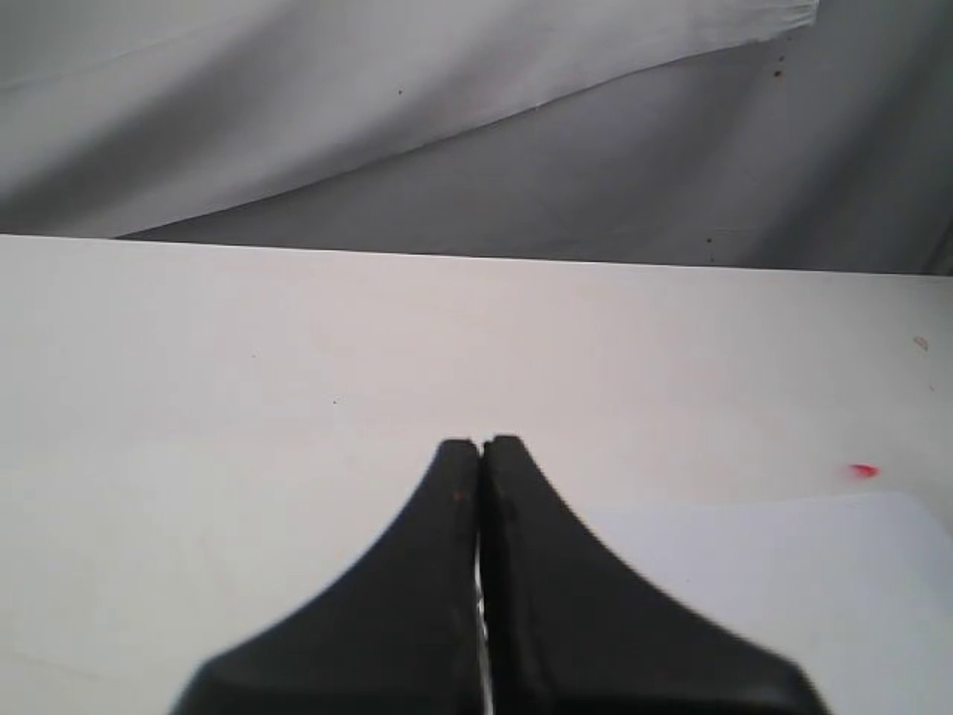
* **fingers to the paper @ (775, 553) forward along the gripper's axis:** 27 centimeters
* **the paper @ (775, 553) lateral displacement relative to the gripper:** 18 centimeters to the right
